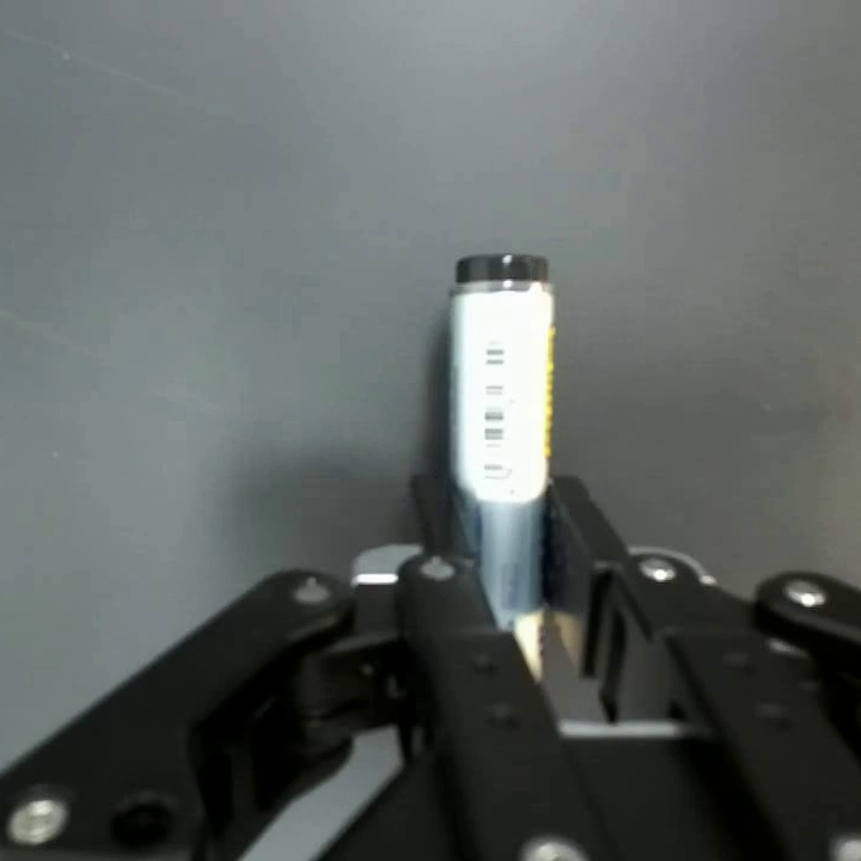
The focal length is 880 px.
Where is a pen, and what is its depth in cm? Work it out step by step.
Pixel: (501, 384)
Edge pixels: (447, 439), (550, 441)
Apparent span = sqrt((550 - 447)^2 + (441 - 439)^2) = 103 px
Real span ≈ 1.9 cm
Depth = focal length * real span / apparent span = 880 * 1.9 / 103 = 16.2 cm
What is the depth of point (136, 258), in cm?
19.8
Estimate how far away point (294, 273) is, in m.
0.196
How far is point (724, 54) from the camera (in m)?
0.186
